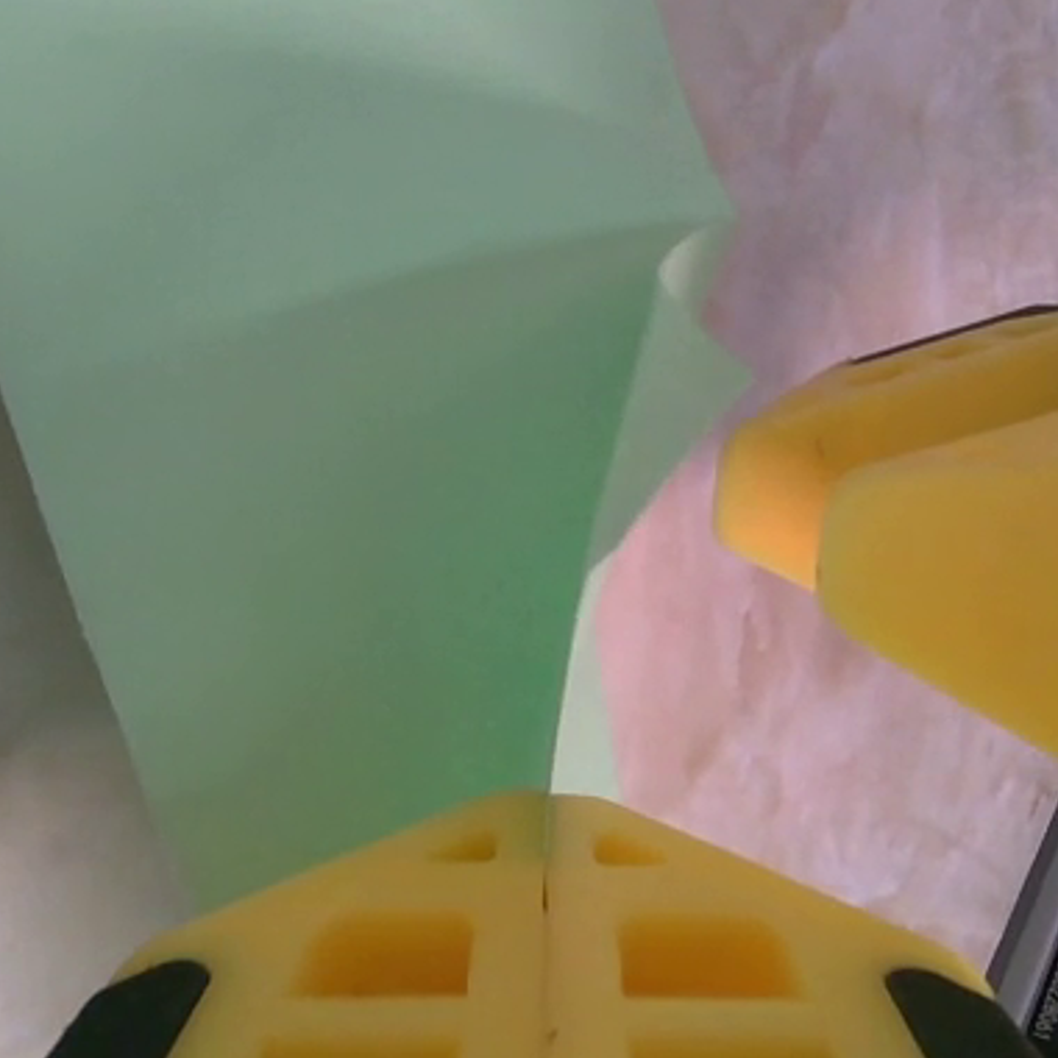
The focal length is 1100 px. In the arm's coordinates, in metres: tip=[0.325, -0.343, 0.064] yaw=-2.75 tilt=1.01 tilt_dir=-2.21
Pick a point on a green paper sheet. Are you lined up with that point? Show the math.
Green paper sheet: pixel (313, 146)
Going straight down, the gripper lands at: (217, 756)
Offset right in the picture ≈ 0.013 m
Offset up in the picture ≈ 0.070 m
Picture right, in the arm's axes = (cos(yaw), sin(yaw)) = (cos(-2.75), sin(-2.75)) = (-0.924, -0.382)
Picture up, in the arm's axes = (-sin(yaw), cos(yaw)) = (0.382, -0.924)
Move = offset right * picture right + offset up * picture up = 0.013 * (-0.924, -0.382) + 0.070 * (0.382, -0.924) = (0.015, -0.070) m
New position = tip + move = (0.325, -0.343) + (0.015, -0.070) = (0.340, -0.413) m
Distance to move = sqrt(0.015^2 + (-0.070)^2) = 0.072 m
Lined up (within 0.02 m)? 0.072 >= 0.02, so no
